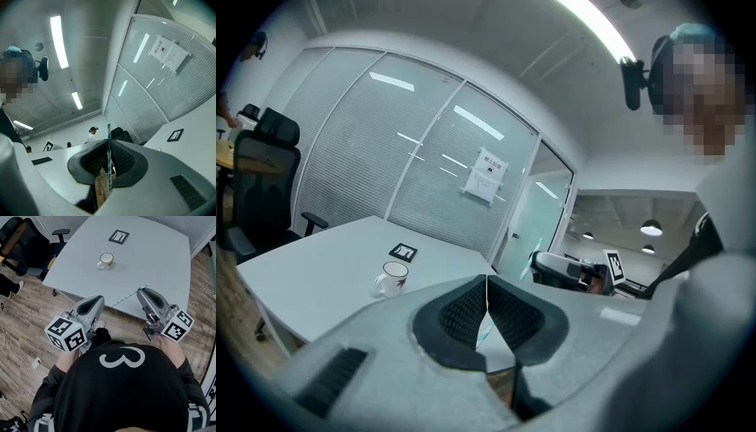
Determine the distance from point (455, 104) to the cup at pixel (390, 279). 58.6 inches
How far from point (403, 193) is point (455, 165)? 20.9 inches
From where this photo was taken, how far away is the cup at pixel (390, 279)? 11.2 inches
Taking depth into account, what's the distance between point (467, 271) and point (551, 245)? 61.1 inches
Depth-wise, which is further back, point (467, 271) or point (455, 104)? point (455, 104)
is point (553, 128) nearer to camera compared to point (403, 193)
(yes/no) no
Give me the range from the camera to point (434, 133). 39.9 inches
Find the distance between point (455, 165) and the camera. 44.4 inches
